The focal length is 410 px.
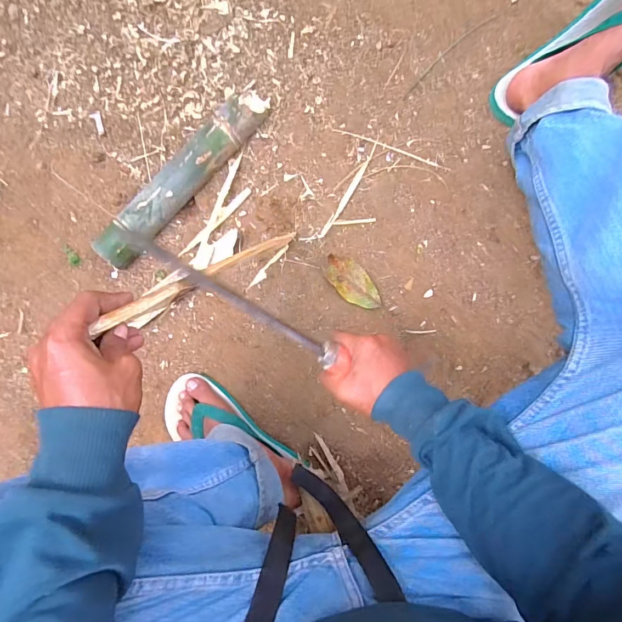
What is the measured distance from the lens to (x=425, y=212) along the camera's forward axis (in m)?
0.629

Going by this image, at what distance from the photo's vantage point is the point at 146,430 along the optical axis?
25.10 inches

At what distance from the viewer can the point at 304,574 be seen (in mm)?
369

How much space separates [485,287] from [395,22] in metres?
0.434

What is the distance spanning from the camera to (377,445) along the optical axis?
612 mm

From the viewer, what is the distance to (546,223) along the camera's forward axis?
1.550 ft

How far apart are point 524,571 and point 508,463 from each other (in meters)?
0.079

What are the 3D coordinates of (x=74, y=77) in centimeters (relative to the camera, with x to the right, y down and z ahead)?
(-37.8, -37.3, 64.8)

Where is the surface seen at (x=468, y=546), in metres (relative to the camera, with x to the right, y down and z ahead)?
(0.139, 0.208, 0.357)

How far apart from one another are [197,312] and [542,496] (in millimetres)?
500

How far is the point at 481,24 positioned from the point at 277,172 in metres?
0.395

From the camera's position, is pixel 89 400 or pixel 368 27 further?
pixel 368 27

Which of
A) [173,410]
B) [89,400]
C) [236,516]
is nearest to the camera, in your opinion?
[89,400]

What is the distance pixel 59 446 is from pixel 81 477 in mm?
27

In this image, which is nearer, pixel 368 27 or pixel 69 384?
pixel 69 384

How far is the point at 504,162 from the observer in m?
0.627

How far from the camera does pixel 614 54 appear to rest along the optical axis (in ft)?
1.666

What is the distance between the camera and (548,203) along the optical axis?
477mm

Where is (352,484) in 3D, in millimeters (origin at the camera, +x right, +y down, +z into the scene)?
(62, 259, 607)

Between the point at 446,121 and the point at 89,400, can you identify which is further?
the point at 446,121

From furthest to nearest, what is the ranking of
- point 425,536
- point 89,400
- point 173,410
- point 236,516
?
point 173,410
point 236,516
point 425,536
point 89,400

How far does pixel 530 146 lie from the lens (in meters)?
0.535

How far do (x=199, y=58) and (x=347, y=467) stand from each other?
663mm
